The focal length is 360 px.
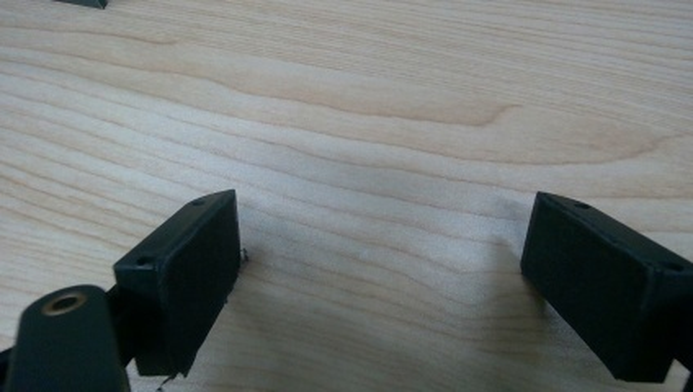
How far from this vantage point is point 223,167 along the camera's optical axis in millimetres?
116

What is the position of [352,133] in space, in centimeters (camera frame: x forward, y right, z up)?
(12.3, 0.2, 2.2)

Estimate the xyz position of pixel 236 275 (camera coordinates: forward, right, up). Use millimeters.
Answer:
(98, -30, -22)

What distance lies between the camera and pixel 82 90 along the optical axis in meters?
0.132

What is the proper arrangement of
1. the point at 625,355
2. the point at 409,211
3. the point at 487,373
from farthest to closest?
the point at 409,211 → the point at 487,373 → the point at 625,355

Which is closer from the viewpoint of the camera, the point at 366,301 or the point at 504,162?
the point at 366,301

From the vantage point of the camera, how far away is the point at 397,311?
9.5 cm

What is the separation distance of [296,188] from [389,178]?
0.030 metres

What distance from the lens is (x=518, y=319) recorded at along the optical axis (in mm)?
94

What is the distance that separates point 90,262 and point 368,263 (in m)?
0.080

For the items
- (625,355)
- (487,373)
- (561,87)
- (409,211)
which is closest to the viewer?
(625,355)

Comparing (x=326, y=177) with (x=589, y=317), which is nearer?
(x=589, y=317)

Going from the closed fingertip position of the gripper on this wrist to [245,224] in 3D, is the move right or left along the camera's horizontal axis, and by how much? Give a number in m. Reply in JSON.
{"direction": "left", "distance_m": 0.039}

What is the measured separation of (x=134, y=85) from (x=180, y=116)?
0.084ft

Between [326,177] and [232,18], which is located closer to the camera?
[326,177]

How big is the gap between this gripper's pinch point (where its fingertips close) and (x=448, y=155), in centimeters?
3.4

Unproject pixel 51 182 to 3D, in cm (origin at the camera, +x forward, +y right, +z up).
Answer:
(11.4, -9.5, 0.5)

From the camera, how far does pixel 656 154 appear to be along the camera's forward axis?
0.118 meters

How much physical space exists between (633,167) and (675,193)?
1.4 cm

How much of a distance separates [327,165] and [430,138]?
3.7 cm

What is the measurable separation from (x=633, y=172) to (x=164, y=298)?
13.9cm

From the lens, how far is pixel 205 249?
2.93 inches

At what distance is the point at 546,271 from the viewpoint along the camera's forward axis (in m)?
0.081

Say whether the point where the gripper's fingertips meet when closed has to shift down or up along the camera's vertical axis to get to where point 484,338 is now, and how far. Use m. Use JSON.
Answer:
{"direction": "down", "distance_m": 0.029}

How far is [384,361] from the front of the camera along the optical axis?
0.294ft

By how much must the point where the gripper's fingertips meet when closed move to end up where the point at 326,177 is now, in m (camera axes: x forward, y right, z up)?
(0.002, -0.015, 0.015)

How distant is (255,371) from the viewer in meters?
0.089
